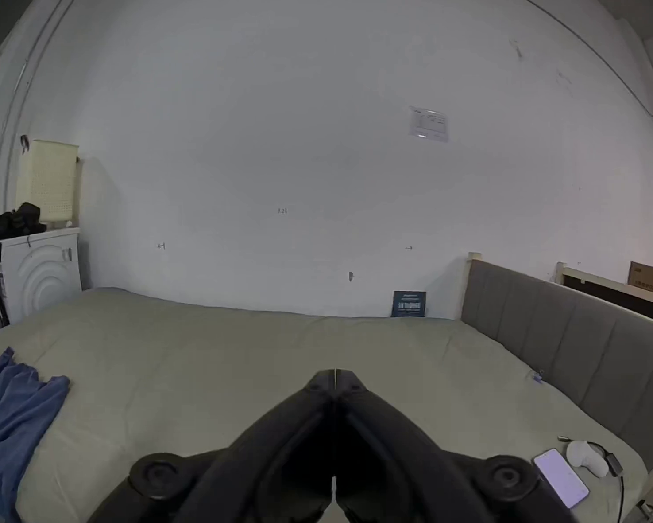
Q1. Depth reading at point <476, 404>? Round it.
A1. 0.50 meters

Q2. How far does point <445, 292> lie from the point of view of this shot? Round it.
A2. 1.21 meters

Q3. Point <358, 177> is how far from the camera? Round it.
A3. 1.11 meters

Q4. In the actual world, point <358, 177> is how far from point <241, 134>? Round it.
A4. 0.59 meters

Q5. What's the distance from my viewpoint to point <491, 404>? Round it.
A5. 0.49 meters

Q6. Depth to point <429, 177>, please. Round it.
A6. 1.12 meters

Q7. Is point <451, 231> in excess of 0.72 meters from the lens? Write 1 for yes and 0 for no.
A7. 1

